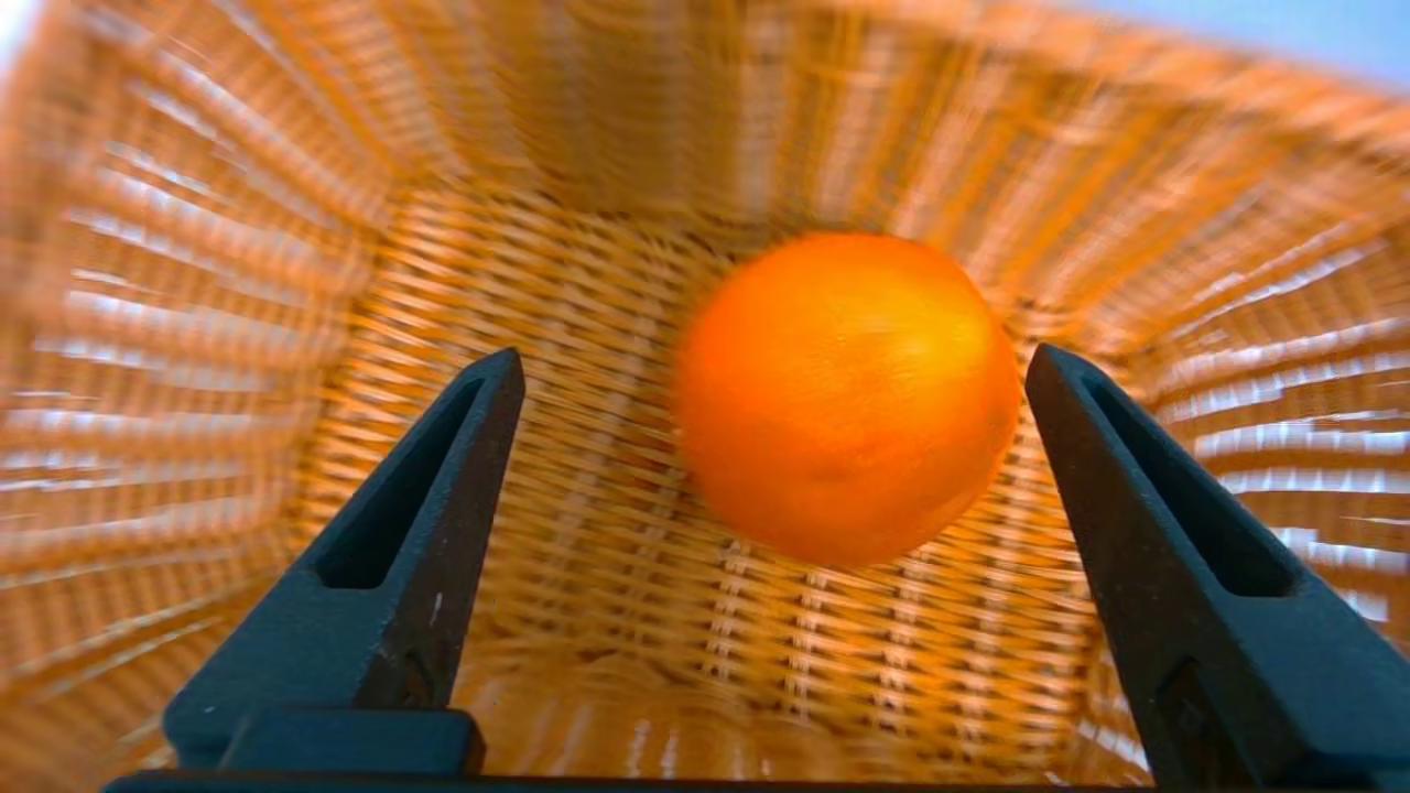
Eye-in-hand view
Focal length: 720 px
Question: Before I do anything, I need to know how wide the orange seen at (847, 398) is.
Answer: 0.069 m

